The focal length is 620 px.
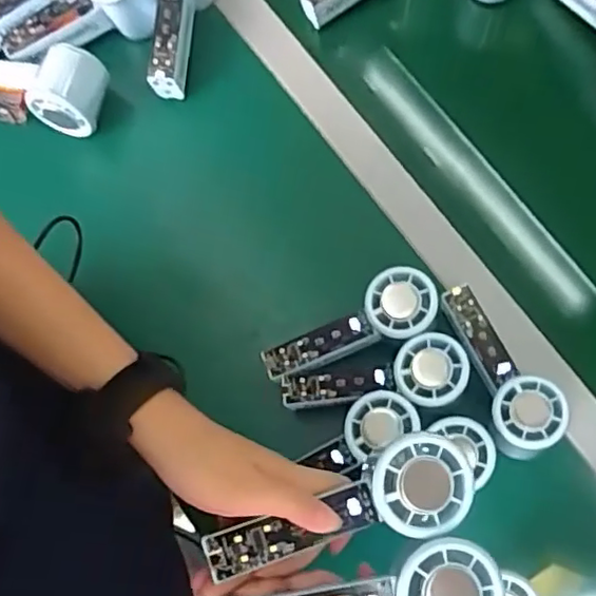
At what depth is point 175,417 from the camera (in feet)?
1.135

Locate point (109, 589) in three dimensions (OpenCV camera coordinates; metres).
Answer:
(-0.116, 0.186, 0.389)

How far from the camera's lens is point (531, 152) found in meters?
0.978

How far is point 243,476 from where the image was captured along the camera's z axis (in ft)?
1.098

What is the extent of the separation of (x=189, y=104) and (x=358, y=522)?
47.4cm

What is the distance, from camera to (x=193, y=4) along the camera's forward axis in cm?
65.1

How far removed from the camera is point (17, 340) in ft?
1.145

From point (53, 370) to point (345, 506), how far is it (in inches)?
6.79

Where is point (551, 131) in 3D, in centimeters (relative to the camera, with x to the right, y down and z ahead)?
(38.5, -24.1, 93.3)

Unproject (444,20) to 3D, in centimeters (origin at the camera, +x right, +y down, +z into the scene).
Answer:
(16.0, -28.1, 68.5)

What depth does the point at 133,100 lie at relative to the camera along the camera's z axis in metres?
0.669

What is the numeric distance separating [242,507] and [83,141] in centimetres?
45.7

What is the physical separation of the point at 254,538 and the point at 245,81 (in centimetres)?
47.2

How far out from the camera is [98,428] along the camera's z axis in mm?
356

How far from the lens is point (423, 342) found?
481 millimetres

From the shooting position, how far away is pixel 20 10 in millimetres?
666
